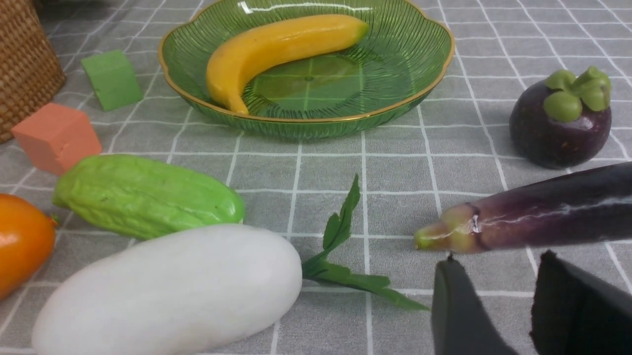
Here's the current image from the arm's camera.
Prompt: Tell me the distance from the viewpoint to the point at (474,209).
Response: Roughly 25.5 cm.

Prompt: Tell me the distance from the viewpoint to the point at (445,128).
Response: Roughly 36.1 cm.

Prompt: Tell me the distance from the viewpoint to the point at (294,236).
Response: Roughly 28.1 cm.

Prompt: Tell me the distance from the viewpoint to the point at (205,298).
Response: Roughly 19.8 cm.

